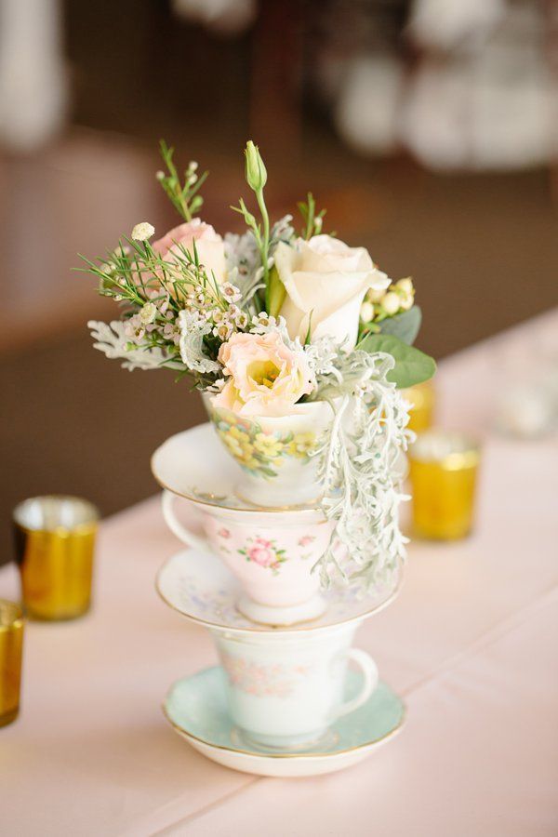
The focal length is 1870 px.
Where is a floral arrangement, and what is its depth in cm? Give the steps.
Position in the image: (279, 346)
Edge pixels: (160, 171), (402, 554)
Span in the image = sqrt((402 - 160)^2 + (554 - 171)^2) = 453 px
Actual span ≈ 24.9 cm
Depth = focal length * actual span / span in the image = 1870 * 24.9 / 453 = 102.8 cm
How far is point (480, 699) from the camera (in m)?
1.189
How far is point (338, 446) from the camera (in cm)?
100.9
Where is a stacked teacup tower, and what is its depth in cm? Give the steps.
Position in the image: (275, 468)
Edge pixels: (247, 147), (303, 770)
Span in the image = sqrt((303 - 247)^2 + (770 - 147)^2) = 626 px
Actual span ≈ 35.7 cm
Depth = focal length * actual span / span in the image = 1870 * 35.7 / 626 = 106.6 cm
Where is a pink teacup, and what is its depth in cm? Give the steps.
Position in the image: (263, 556)
Edge pixels: (163, 493), (325, 603)
Span in the image = sqrt((325 - 163)^2 + (603 - 493)^2) = 196 px
Actual span ≈ 11.4 cm
Depth = focal length * actual span / span in the image = 1870 * 11.4 / 196 = 108.8 cm
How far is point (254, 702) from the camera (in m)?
1.113
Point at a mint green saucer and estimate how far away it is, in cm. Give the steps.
Position in the image: (246, 757)
Edge pixels: (168, 720), (395, 731)
Span in the image = sqrt((395 - 168)^2 + (731 - 720)^2) = 227 px
Actual span ≈ 13.7 cm
Depth = focal length * actual span / span in the image = 1870 * 13.7 / 227 = 112.9 cm
